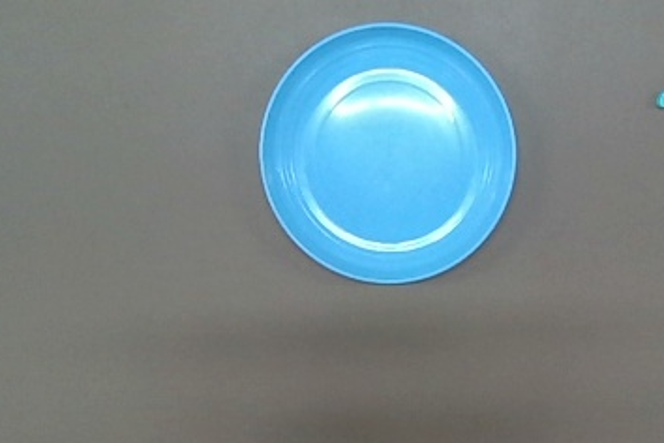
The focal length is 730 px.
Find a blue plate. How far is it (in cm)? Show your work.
Location: (387, 141)
Edge pixels: (388, 23), (388, 282)
Apparent span = 282 - 23 = 259 px
Physical span ~ 19.8 cm
Depth = focal length * physical span / apparent span = 730 * 19.8 / 259 = 55.8 cm
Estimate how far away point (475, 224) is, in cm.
58.4
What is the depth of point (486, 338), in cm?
61.8
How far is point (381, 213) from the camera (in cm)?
58.9
